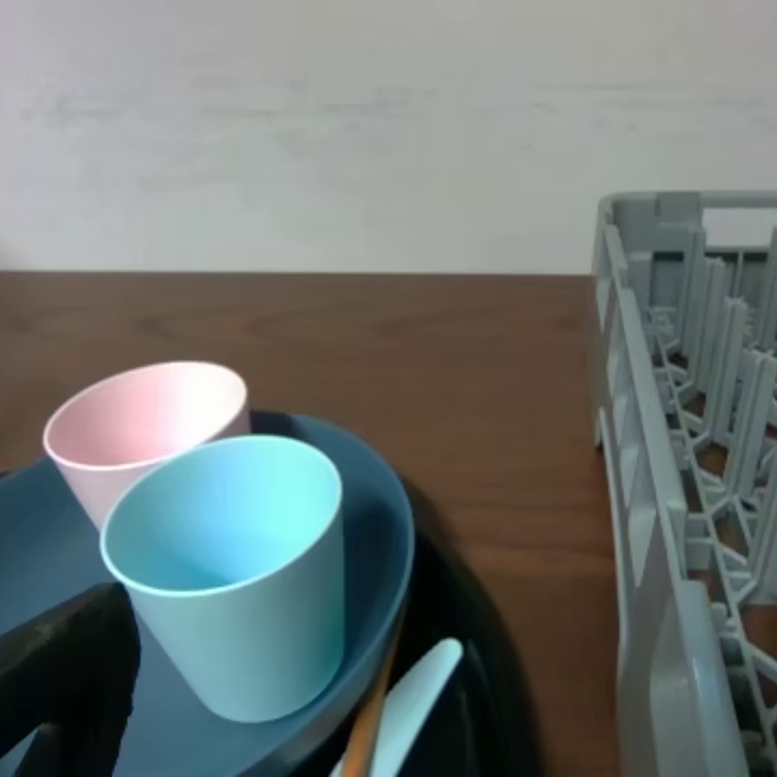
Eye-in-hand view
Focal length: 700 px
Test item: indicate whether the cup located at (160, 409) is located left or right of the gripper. Left.
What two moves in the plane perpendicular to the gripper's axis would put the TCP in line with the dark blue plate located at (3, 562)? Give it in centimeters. 20.3 cm to the left / 11.5 cm down.
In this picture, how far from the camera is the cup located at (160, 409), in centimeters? About 29.6 cm.
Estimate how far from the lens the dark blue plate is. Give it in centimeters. About 28.7 cm.
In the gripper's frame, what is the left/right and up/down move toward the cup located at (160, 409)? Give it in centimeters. 14.2 cm to the left / 6.1 cm down.
